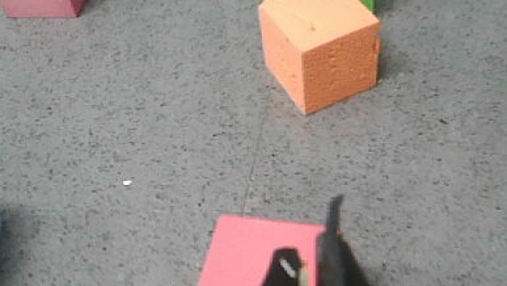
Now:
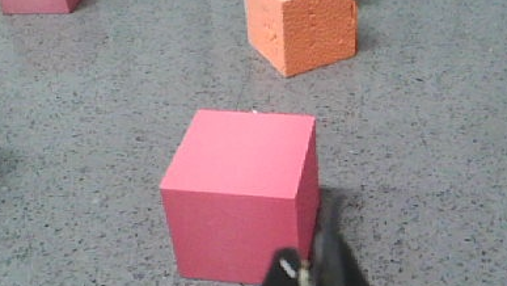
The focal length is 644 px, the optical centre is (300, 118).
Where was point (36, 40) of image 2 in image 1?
[44, 54]
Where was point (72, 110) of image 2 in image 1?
[90, 156]
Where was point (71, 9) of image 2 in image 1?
[78, 13]
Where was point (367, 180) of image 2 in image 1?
[388, 257]
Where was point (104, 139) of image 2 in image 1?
[124, 195]
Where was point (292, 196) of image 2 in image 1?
out of view
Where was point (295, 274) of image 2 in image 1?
on the gripper
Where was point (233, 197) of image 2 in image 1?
out of view
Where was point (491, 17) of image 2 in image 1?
out of view
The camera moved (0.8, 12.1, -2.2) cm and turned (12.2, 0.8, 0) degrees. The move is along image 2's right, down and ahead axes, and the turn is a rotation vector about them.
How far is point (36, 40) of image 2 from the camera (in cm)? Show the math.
Match in image 1: (44, 54)
Lens distortion: small
Corrected for the turn = (44, 54) rotated by (-12.2, -0.8, 0) degrees = (33, 192)
Shift in y = 192 − 40 = 152 px
Pixels from centre = 192 − 118 = 74 px
Depth = (focal length × move down − pixels from centre × move ahead) ÷ shift = (644 × 12.1 − 74 × (-2.2)) ÷ 152 = (7792.4 − (-162.8)) ÷ 152 = 7955.2 ÷ 152 = 52.3 cm
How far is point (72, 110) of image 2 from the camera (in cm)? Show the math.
Match in image 1: (90, 156)
Lens distortion: small
Corrected for the turn = (90, 156) rotated by (-12.2, -0.8, 0) degrees = (72, 298)
Shift in y = 298 − 110 = 188 px
Pixels from centre = 298 − 118 = 180 px
Depth = (focal length × move down − pixels from centre × move ahead) ÷ shift = (644 × 12.1 − 180 × (-2.2)) ÷ 188 = (7792.4 − (-396)) ÷ 188 = 8188.4 ÷ 188 = 43.6 cm
